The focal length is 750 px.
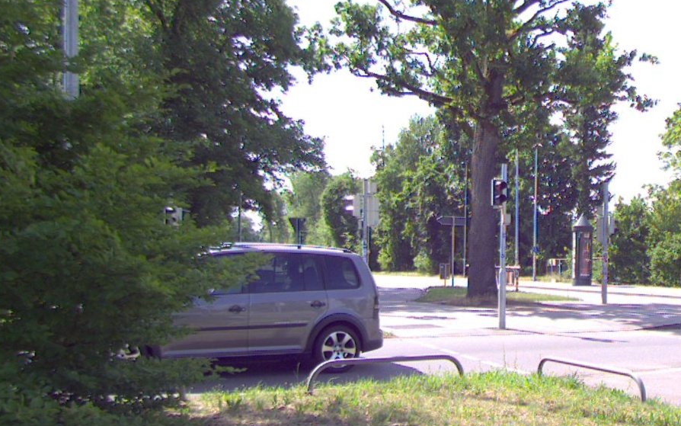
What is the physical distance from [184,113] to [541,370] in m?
26.5

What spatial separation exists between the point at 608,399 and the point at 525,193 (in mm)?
67107

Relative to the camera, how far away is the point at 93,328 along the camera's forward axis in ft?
13.6

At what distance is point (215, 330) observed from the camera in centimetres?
972

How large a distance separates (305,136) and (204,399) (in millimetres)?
27306

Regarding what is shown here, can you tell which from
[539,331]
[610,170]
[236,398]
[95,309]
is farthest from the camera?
[610,170]

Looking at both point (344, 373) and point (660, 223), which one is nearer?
point (344, 373)

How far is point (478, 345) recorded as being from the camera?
12237 millimetres

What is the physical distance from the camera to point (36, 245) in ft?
12.7

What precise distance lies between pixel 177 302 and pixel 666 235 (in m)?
54.5

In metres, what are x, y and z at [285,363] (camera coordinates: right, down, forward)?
(-0.71, 1.96, 10.31)

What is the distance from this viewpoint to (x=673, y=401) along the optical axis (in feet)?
23.3

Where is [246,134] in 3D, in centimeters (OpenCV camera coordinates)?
(-406, -337, 3584)

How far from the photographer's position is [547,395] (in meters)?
7.35

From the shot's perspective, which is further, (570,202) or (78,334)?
(570,202)

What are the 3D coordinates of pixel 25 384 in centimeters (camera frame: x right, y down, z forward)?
(-145, 78, 383)

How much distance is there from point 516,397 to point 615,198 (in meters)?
54.9

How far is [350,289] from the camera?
10350 mm

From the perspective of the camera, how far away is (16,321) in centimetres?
397

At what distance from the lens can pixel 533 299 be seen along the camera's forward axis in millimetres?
23409

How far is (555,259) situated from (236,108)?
38454 mm

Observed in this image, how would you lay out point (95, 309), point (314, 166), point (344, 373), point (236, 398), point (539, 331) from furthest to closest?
point (314, 166) → point (539, 331) → point (344, 373) → point (236, 398) → point (95, 309)

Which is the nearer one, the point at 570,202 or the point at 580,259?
the point at 580,259
